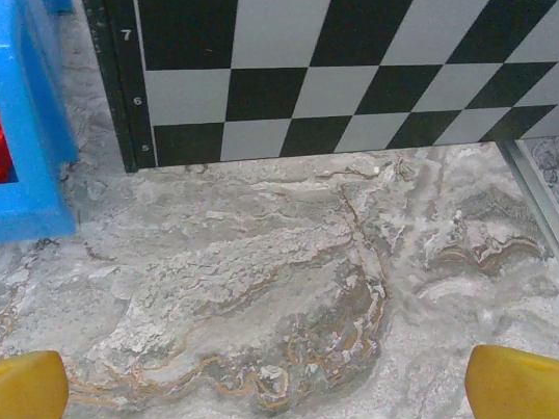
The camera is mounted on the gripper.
The camera is separated from the spot at pixel (201, 264) by 9.1 inches.
The spot at pixel (73, 358) and the spot at pixel (438, 300) are 8.2 inches apart.
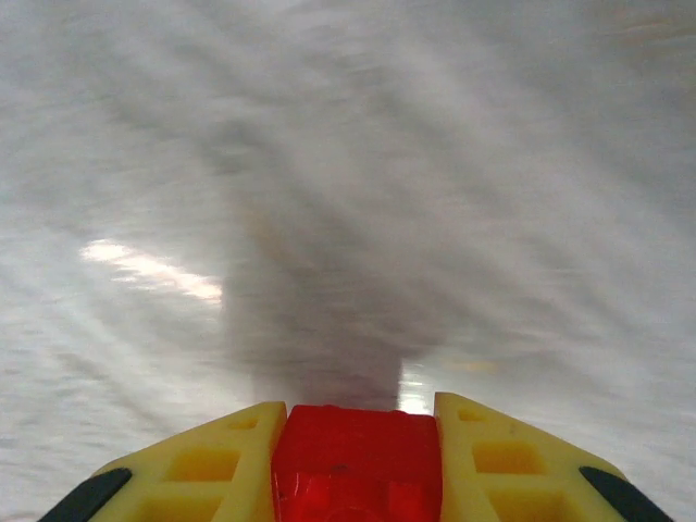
The camera is separated from the spot at pixel (342, 324) by 4.0 inches.
The spot at pixel (198, 305) and the spot at pixel (342, 324) are 1.3 inches apart.
